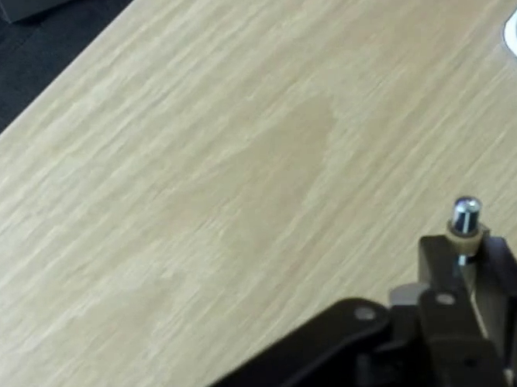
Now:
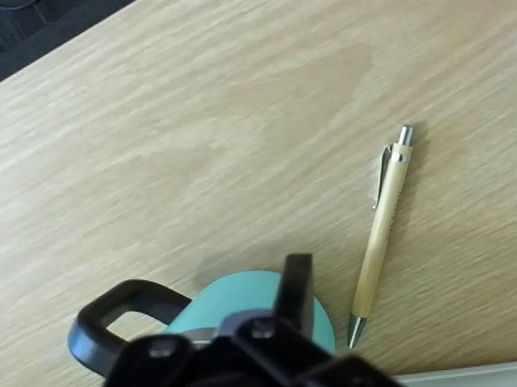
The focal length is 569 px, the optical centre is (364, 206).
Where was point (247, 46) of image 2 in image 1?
[173, 141]
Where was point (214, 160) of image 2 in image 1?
[173, 293]
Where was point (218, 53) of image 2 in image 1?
[139, 159]
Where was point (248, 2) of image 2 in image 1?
[158, 87]
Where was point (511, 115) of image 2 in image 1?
[513, 131]
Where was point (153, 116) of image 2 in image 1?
[76, 263]
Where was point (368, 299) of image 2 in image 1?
out of view
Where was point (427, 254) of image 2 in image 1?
hidden
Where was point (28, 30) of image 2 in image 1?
out of view
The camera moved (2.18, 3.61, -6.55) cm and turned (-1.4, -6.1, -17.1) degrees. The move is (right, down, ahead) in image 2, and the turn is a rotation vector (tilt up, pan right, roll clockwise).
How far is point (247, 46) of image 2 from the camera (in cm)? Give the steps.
Same point in image 1: (173, 141)
Lens distortion: small
Without the rotation = (173, 141) rotated by (1.4, 6.1, 17.1) degrees = (265, 86)
Parallax in y = 86 - 46 = 40 px
Pixels from centre = 86 - 206 = -120 px
Depth = (focal length × move down - pixels from centre × move ahead) / parallax = (569 × 3.61 - (-120) × (-6.55)) / 40 = (2054.09 - 786) / 40 = 1268.09 / 40 = 31.7 cm
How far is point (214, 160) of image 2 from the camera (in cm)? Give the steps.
Same point in image 1: (173, 293)
Lens distortion: small
Without the rotation = (173, 293) rotated by (1.4, 6.1, 17.1) degrees = (224, 227)
Parallax in y = 227 - 160 = 67 px
Pixels from centre = 227 - 206 = 21 px
Depth = (focal length × move down - pixels from centre × move ahead) / parallax = (569 × 3.61 - 21 × (-6.55)) / 67 = (2054.09 - (-137.55)) / 67 = 2191.64 / 67 = 32.7 cm
